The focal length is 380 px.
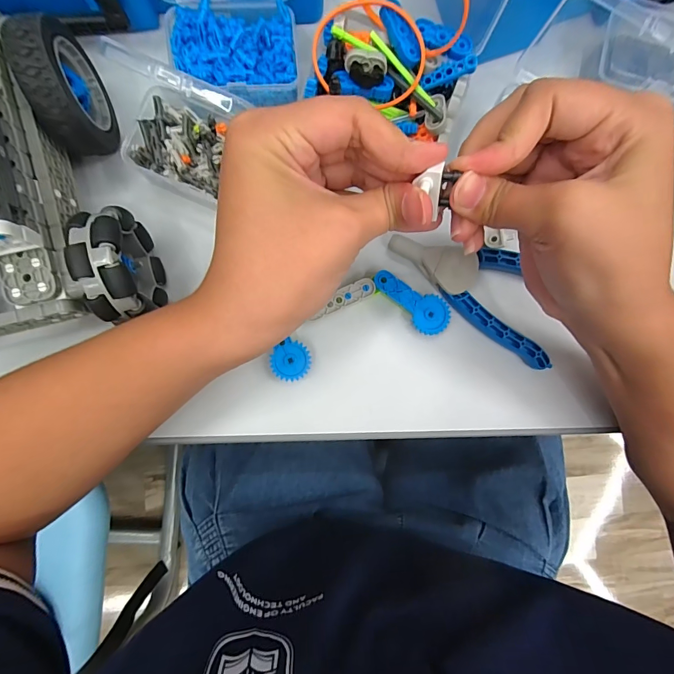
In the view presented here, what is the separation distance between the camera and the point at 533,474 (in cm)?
40.9

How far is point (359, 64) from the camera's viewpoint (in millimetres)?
224

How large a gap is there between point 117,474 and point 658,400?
931 millimetres

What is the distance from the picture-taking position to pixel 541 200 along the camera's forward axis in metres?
0.145

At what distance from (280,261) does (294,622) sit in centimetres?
20.1

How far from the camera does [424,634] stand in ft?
0.699

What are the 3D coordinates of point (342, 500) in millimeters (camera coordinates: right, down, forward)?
(6, 170, 392)

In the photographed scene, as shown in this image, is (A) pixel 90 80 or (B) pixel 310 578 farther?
(B) pixel 310 578

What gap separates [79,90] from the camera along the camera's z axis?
0.215 metres

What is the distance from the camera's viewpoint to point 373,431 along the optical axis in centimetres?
25.9

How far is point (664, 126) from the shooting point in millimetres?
140

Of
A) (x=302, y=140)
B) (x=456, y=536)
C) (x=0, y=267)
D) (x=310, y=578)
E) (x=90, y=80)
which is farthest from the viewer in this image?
(x=456, y=536)

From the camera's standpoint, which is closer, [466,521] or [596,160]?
[596,160]

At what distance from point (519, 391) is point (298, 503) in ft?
0.817

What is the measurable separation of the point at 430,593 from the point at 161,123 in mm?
340

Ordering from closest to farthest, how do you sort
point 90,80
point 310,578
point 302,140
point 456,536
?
point 302,140 → point 90,80 → point 310,578 → point 456,536

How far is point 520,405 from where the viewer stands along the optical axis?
0.844 feet

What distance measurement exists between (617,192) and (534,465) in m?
0.357

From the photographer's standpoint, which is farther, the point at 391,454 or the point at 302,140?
the point at 391,454

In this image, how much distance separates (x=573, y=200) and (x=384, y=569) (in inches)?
10.90

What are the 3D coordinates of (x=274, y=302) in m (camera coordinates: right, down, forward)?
(-0.024, -0.013, 0.152)

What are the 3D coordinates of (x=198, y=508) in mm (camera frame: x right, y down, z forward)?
(-151, 188, 418)

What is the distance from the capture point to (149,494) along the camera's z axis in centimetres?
83.8
